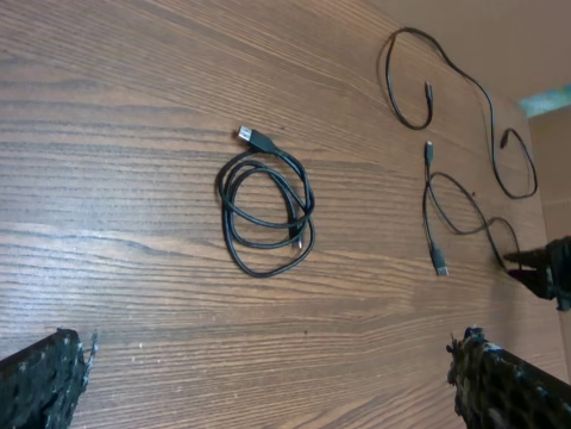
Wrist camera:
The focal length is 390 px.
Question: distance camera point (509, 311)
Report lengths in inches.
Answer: 27.2 in.

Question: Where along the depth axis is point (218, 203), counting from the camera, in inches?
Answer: 13.9 in.

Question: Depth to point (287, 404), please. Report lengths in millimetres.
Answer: 363 mm.

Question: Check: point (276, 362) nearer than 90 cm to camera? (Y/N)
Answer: Y.

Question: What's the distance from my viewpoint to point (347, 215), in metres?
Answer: 0.461 m.

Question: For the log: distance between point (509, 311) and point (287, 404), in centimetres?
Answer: 51.3 cm.

